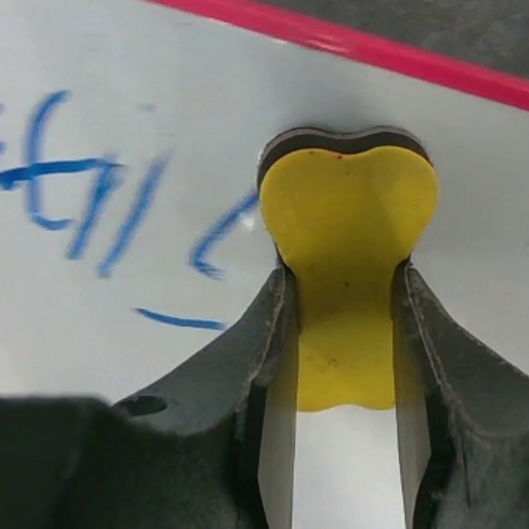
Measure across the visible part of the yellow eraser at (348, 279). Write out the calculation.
True size ≈ 6.4 cm
Opposite edges: (348, 135), (348, 403)
Apparent size = 403 - 135 = 268 px
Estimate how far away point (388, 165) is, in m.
0.14
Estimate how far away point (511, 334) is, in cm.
18.5
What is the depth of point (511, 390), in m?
0.08
